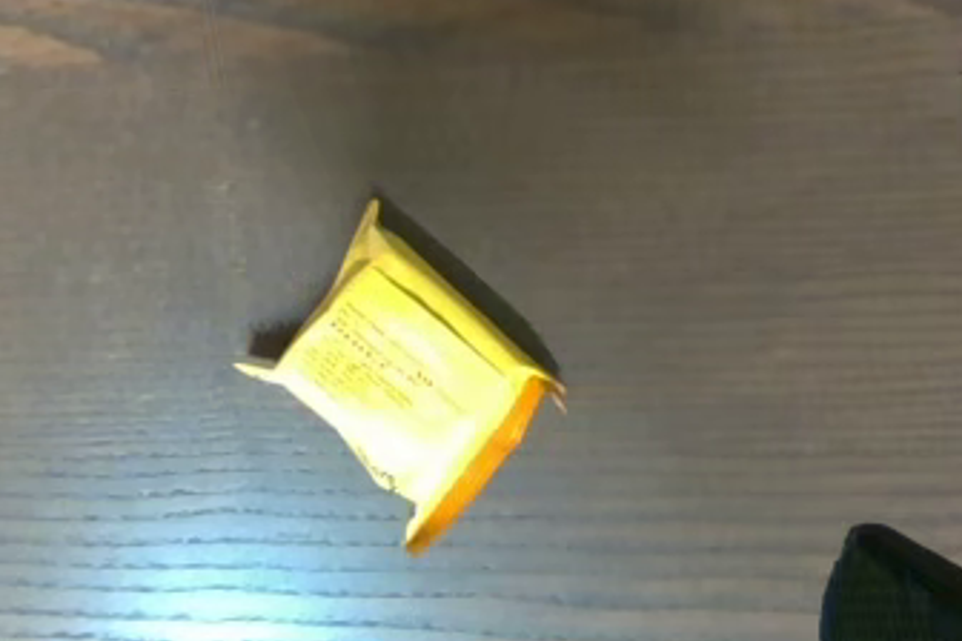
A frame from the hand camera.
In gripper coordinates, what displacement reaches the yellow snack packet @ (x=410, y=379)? right by 0.006 m, down by 0.066 m, forward by 0.129 m
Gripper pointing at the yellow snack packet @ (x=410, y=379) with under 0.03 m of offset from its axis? no
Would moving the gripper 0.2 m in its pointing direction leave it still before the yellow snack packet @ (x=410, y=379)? no
